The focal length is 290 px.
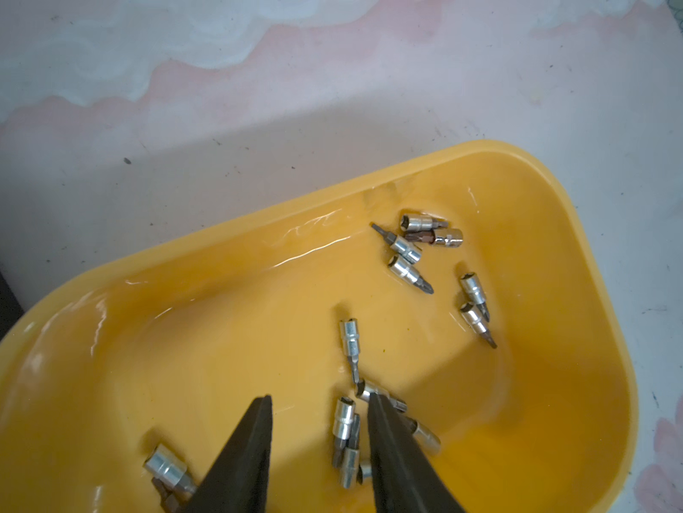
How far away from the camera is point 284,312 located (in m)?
0.16

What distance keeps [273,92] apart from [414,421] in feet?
0.67

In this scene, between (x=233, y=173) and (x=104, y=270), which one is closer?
(x=104, y=270)

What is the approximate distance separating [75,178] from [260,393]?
0.14 m

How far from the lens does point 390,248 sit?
184 mm

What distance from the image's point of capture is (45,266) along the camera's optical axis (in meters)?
0.13

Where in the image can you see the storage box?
[182,275]

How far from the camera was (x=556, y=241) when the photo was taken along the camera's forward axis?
0.16m

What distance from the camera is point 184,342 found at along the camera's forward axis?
14.2 centimetres

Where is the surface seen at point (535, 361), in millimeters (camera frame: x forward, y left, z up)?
(188, -118, -60)

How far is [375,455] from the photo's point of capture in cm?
9.0

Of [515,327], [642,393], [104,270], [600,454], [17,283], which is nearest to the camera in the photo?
[104,270]

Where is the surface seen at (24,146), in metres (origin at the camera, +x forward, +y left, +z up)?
(0.131, 0.159, 0.052)

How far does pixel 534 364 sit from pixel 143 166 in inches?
9.97

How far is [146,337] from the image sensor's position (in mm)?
135

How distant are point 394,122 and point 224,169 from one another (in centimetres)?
11.7

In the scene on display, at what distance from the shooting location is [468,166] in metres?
0.15

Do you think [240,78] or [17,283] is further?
[240,78]
